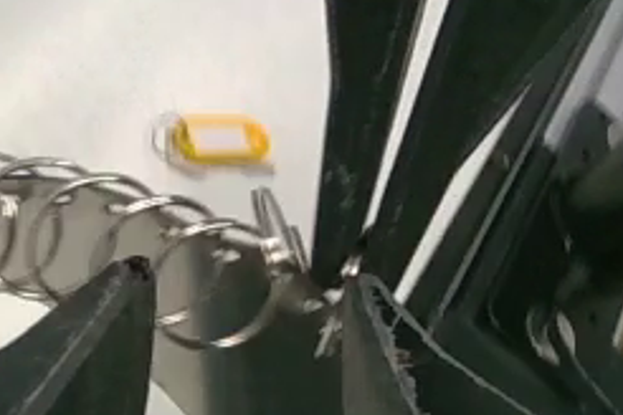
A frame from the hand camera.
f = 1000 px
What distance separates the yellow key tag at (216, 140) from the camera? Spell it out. Forty-five centimetres.
